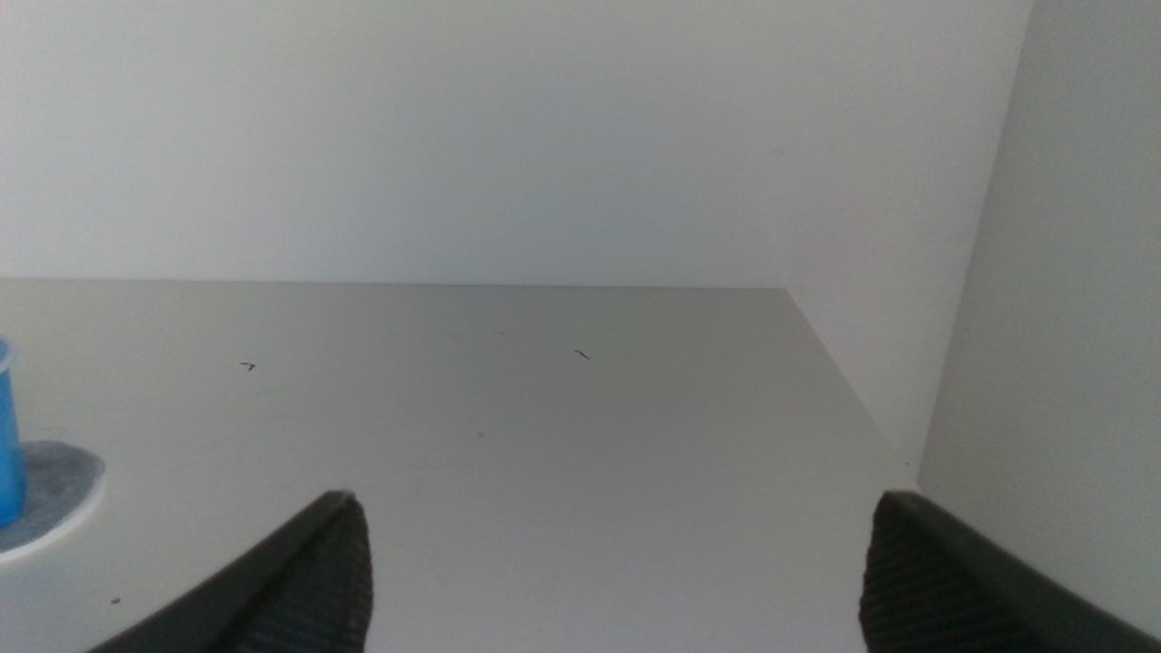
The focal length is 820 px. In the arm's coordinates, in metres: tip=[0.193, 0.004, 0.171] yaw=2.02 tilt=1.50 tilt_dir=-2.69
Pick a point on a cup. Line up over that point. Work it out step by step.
Cup: pixel (9, 438)
Spot straight below the gripper: below the image
Error right in the image ≈ -0.264 m
Error up in the image ≈ 0.223 m
Image right, in the arm's axes = (cos(yaw), sin(yaw)) = (cos(2.02), sin(2.02)) = (-0.434, 0.901)
Image up, in the arm's axes = (-sin(yaw), cos(yaw)) = (-0.901, -0.434)
Move = error right × image right + error up × image up = -0.264 × (-0.434, 0.901) + 0.223 × (-0.901, -0.434) = (-0.086, -0.335) m
New position = tip + move = (0.193, 0.004) + (-0.086, -0.335) = (0.107, -0.331) m
Distance to move = √((-0.086)² + (-0.335)²) = 0.346 m
Lined up to begin with (within 0.02 m)? 0.346 ≥ 0.02, so no
